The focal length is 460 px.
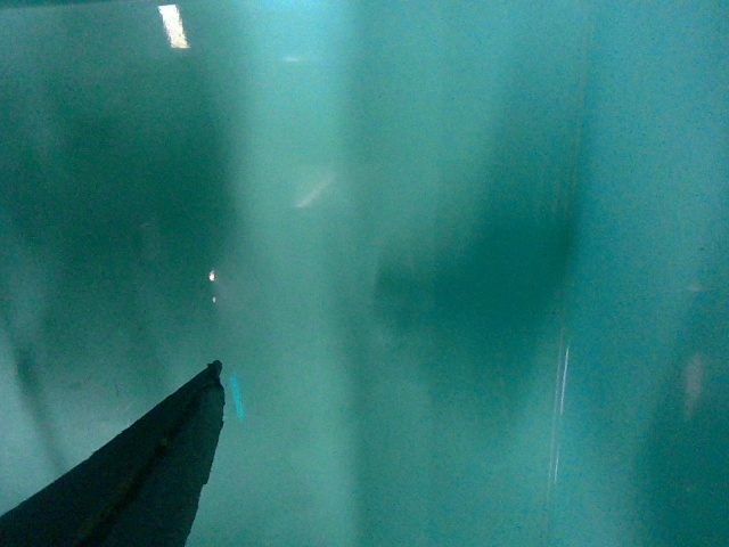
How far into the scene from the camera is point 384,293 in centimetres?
12.6

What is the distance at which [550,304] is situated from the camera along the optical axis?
122mm

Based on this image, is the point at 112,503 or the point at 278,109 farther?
the point at 278,109

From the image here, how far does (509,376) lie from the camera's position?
0.130 meters

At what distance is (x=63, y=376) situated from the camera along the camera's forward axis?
135mm

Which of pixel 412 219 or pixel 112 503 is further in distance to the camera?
pixel 412 219

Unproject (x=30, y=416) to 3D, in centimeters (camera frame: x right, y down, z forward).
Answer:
(-10.3, 4.0, 13.8)

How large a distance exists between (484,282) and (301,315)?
5.1 centimetres

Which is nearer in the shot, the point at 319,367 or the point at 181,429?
the point at 181,429

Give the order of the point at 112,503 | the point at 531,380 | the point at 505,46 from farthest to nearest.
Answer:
the point at 531,380
the point at 505,46
the point at 112,503

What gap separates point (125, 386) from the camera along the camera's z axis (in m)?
0.136

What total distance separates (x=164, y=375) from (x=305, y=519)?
2.81 inches

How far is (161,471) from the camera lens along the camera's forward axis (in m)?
0.073

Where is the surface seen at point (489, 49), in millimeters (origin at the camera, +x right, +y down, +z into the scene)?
(28, -55, 106)

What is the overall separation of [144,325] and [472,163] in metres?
0.101

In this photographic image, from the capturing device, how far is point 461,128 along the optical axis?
115 mm

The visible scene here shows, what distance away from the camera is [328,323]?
0.128 meters

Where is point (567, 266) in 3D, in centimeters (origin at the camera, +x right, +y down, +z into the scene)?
(5.1, -0.4, 11.9)

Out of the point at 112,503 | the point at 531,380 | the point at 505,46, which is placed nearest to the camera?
the point at 112,503

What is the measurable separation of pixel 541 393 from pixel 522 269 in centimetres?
3.8

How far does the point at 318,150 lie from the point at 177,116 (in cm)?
3.6

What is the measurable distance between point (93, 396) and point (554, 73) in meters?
0.154

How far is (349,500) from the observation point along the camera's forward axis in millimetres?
149
